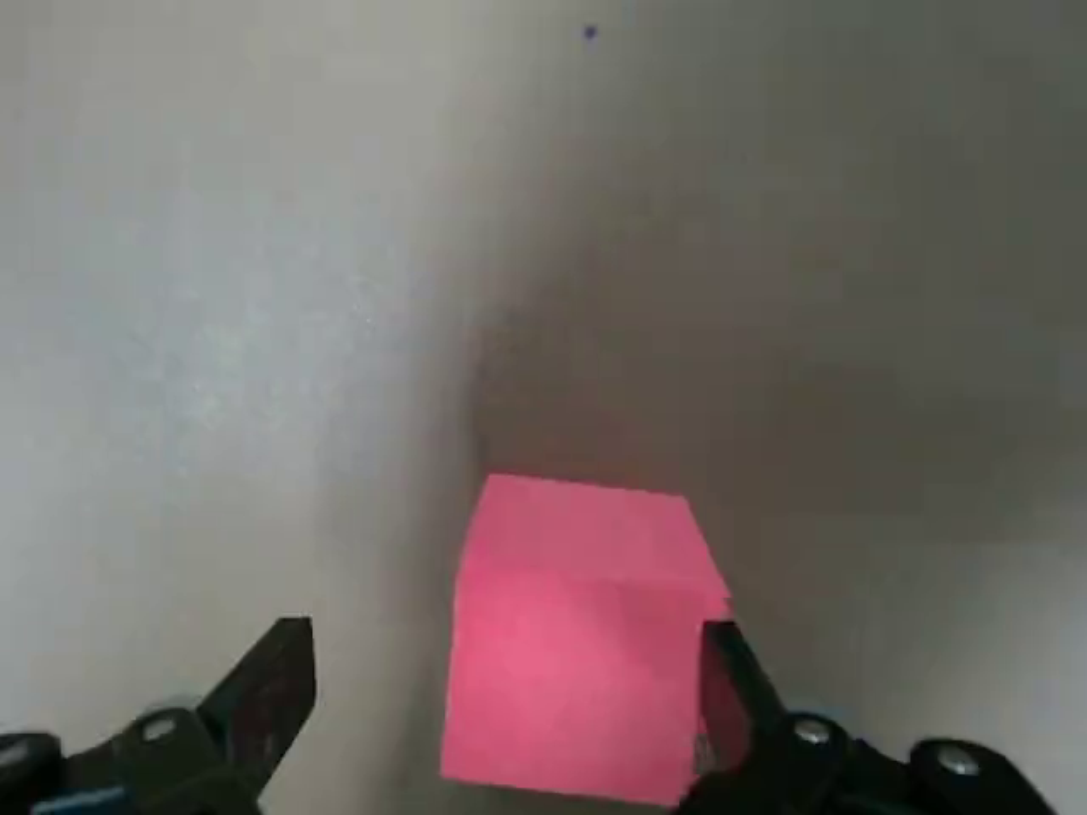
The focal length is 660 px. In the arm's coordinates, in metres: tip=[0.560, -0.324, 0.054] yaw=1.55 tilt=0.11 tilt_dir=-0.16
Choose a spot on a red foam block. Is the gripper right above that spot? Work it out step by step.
Red foam block: pixel (581, 634)
Spot straight below the gripper: (511, 630)
Offset right in the image: about 0.017 m
Offset up in the image: about 0.003 m
Image right, in the arm's axes = (cos(yaw), sin(yaw)) = (cos(1.55), sin(1.55)) = (0.021, 1.000)
Image up, in the arm's axes = (-sin(yaw), cos(yaw)) = (-1.000, 0.021)
Move = offset right * image right + offset up * image up = 0.017 * (0.021, 1.000) + 0.003 * (-1.000, 0.021) = (-0.003, 0.017) m
Goal = tip + move = (0.560, -0.324) + (-0.003, 0.017) = (0.557, -0.307) m
Length of the move = sqrt((-0.003)^2 + 0.017^2) = 0.017 m
Lined up (within 0.02 m)? 0.017 < 0.02, so yes
